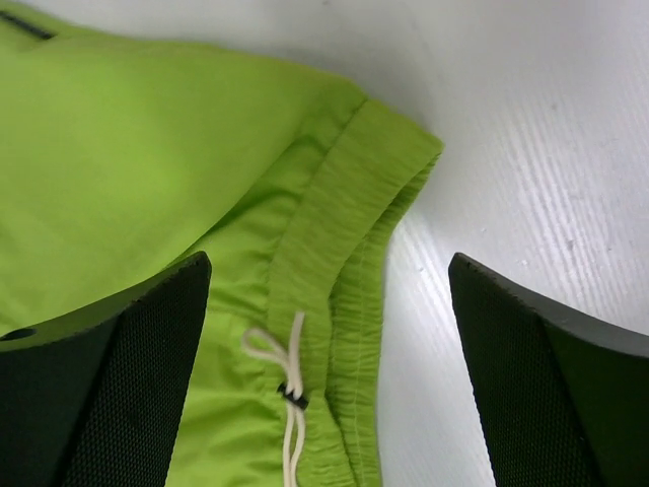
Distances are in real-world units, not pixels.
Input: Based on this photo, what's the distance between point (355, 351) and point (389, 391)?
Output: 4.1 centimeters
Input: dist point (309, 114) to point (303, 160)?
Output: 2.7 centimeters
Input: Is it point (26, 402) or point (303, 160) that's farther from the camera?
Output: point (303, 160)
Input: Along the viewing direction, how far away is point (266, 388)?
Output: 29.1 centimeters
